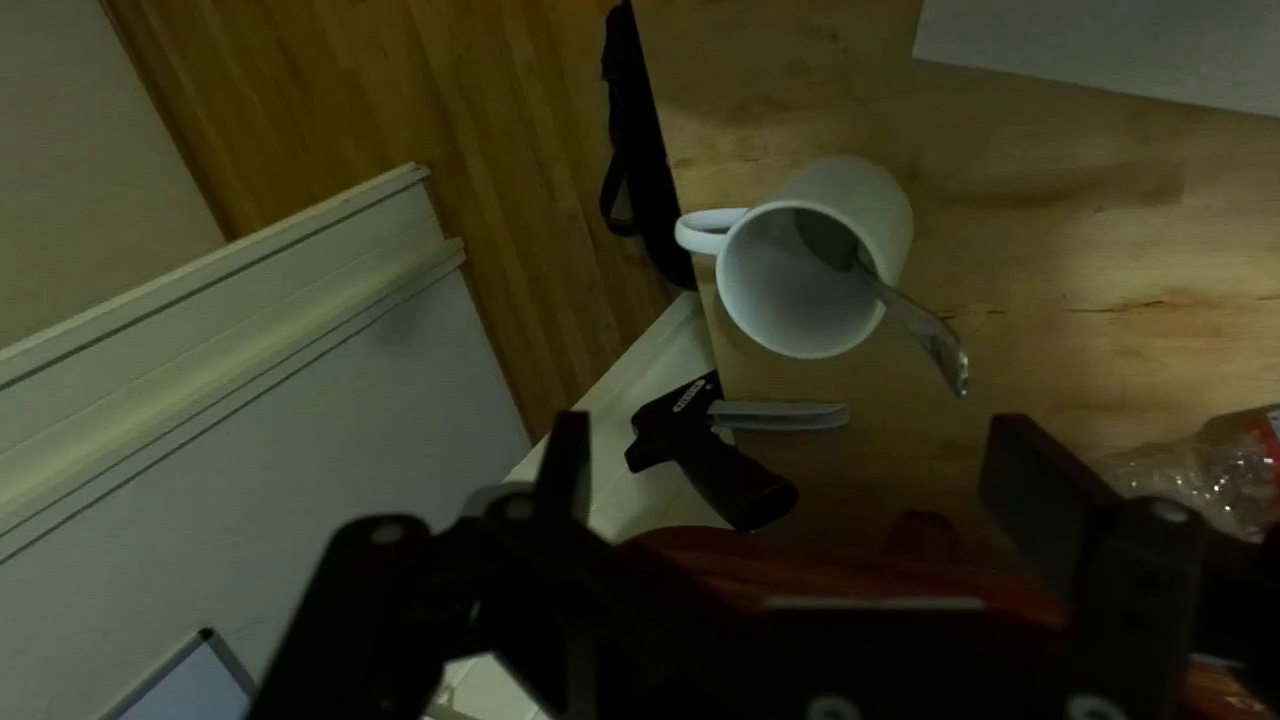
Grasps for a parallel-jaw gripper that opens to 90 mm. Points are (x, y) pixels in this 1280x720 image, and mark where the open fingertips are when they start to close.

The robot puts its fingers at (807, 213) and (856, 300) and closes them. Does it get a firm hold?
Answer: No

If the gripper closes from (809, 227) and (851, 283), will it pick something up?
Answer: No

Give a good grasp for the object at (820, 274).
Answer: [[795, 172], [877, 339]]

